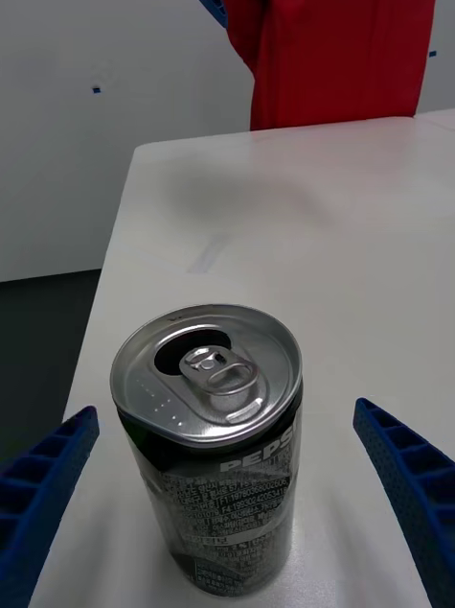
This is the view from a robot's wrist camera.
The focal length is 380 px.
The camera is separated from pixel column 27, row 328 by 1.494 m.
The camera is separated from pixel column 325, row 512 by 0.160 m.
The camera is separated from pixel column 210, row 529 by 0.105 m.
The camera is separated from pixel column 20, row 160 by 1.465 m.
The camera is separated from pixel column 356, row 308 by 0.277 m.
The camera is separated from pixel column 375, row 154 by 0.596 m.
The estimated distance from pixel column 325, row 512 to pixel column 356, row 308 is 0.155 m.
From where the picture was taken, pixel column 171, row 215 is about 0.437 m away.
